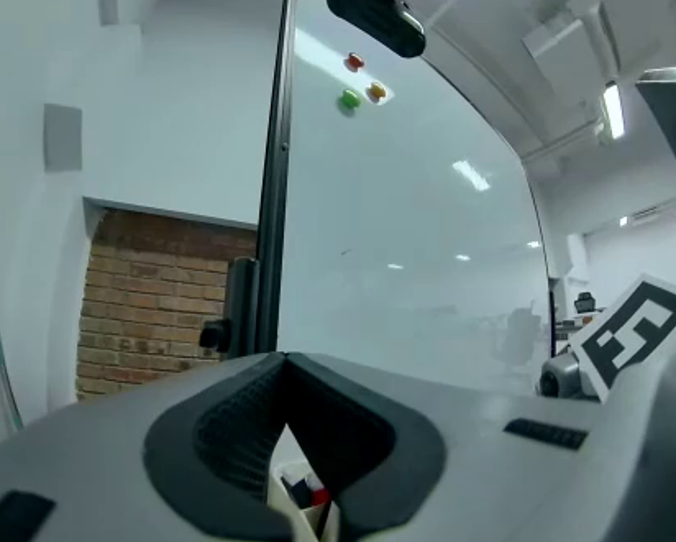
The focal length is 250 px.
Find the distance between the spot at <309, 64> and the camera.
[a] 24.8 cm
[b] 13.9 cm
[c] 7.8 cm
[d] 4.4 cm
[a]
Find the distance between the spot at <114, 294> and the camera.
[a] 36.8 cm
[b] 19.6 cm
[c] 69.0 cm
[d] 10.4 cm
[c]
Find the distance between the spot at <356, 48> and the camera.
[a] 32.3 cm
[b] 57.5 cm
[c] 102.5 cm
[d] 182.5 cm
[a]
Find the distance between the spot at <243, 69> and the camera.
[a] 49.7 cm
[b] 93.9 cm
[b]
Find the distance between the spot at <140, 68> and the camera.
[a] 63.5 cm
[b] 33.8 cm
[a]
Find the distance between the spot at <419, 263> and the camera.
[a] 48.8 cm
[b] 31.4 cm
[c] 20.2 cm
[b]
